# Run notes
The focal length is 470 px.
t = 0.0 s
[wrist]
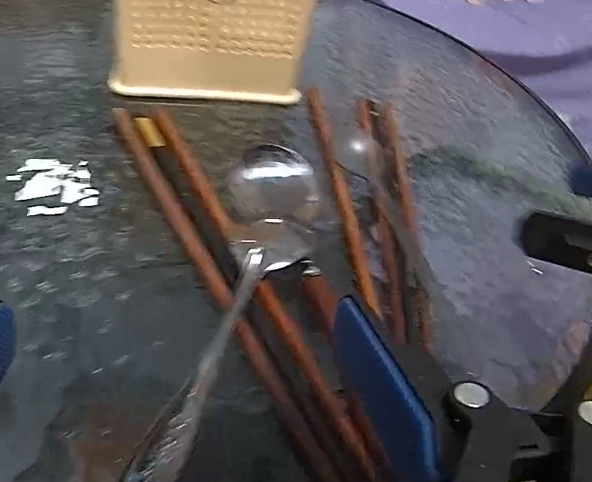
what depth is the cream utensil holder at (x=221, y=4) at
10.7 inches
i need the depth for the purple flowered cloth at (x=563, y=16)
27.1 inches
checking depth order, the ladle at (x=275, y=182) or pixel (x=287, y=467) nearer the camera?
pixel (x=287, y=467)
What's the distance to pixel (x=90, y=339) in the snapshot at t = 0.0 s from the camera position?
6.4 inches
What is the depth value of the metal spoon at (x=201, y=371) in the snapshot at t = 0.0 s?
6.4 inches
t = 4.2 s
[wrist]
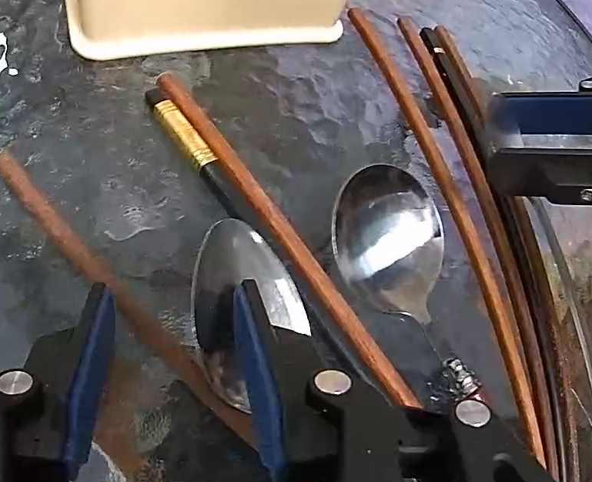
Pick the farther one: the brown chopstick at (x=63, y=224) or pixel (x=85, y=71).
pixel (x=85, y=71)
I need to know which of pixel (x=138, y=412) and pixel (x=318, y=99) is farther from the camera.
pixel (x=318, y=99)
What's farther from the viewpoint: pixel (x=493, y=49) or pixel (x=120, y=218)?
pixel (x=493, y=49)
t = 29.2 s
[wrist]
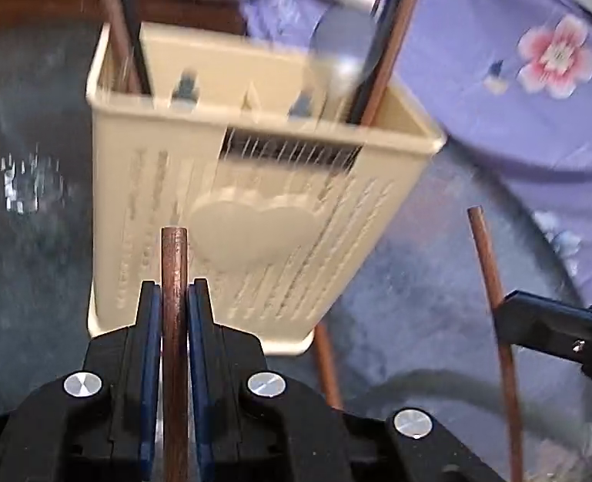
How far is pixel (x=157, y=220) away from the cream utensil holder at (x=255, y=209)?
1.6 inches
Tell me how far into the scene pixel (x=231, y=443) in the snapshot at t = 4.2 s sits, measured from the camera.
5.0 inches
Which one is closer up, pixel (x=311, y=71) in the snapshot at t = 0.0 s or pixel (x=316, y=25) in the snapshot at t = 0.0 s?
pixel (x=311, y=71) in the snapshot at t = 0.0 s
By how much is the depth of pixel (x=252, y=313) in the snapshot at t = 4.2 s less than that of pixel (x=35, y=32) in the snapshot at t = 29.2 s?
14.9 inches
